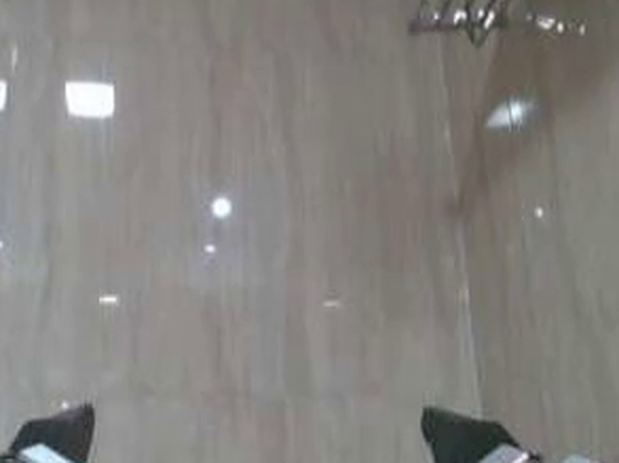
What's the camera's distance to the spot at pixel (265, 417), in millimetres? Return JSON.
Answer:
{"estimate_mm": 1406}
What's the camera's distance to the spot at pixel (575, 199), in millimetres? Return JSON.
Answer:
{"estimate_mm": 1220}
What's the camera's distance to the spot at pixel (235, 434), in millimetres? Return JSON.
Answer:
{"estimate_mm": 1382}
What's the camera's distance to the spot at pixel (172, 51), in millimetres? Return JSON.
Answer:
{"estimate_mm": 1547}
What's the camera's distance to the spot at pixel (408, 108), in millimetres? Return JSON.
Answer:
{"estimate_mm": 1665}
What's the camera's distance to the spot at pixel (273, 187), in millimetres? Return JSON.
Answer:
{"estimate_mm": 1530}
